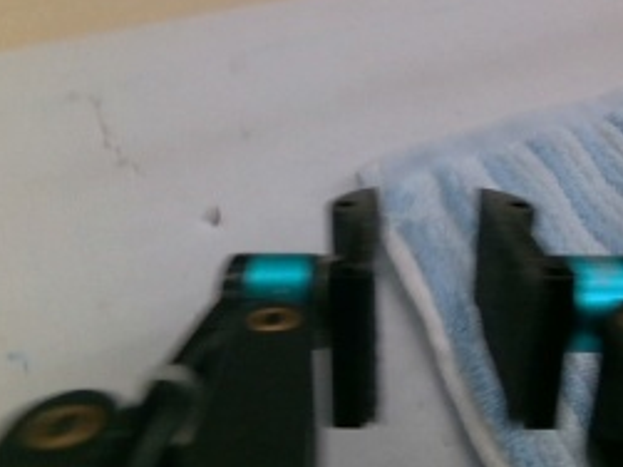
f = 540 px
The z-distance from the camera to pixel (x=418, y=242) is 6.2 in.
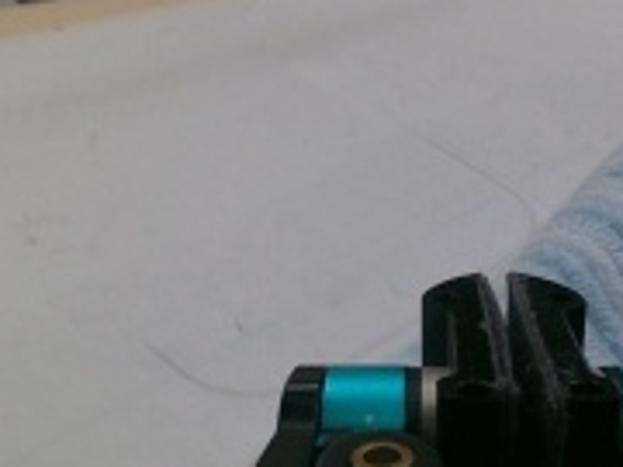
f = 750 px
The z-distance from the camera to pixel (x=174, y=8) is 15.4 in.
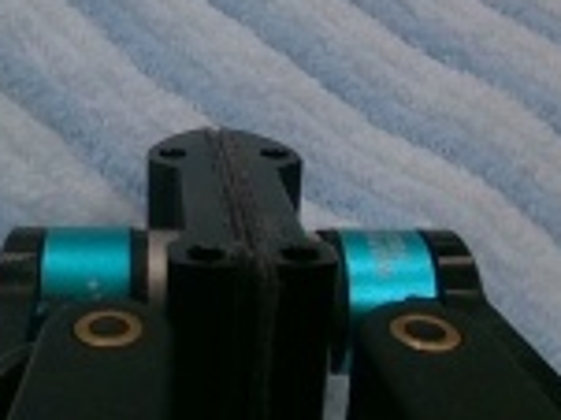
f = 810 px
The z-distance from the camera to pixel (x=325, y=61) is 5.4 in.
